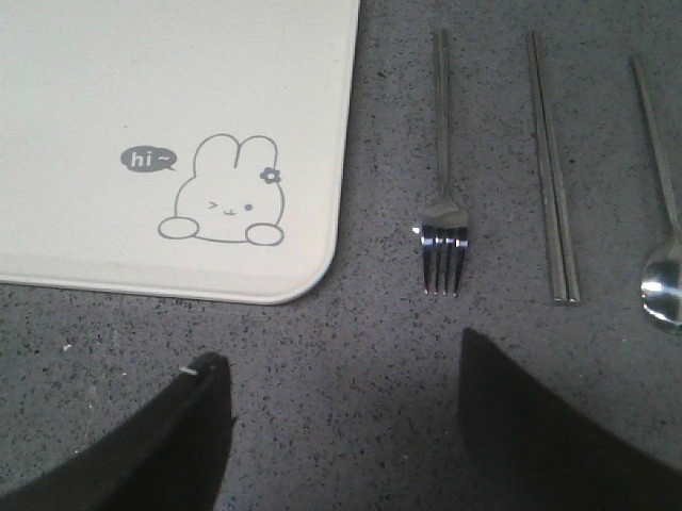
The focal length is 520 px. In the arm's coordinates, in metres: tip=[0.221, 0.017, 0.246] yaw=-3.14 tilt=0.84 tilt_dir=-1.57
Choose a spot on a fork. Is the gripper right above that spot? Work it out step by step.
Fork: at (443, 218)
Going straight down, the gripper lands at: (350, 455)
Offset right in the image ~ 0.053 m
Offset up in the image ~ 0.117 m
Image right, in the arm's axes = (cos(yaw), sin(yaw)) = (cos(-3.14), sin(-3.14)) = (-1.000, -0.002)
Image up, in the arm's axes = (-sin(yaw), cos(yaw)) = (0.002, -1.000)
Move = offset right * image right + offset up * image up = 0.053 * (-1.000, -0.002) + 0.117 * (0.002, -1.000) = (-0.053, -0.117) m
New position = tip + move = (0.221, 0.017) + (-0.053, -0.117) = (0.168, -0.100) m
Length of the move = sqrt((-0.053)**2 + (-0.117)**2) = 0.128 m
Lined up (within 0.02 m)? 0.128 >= 0.02, so no
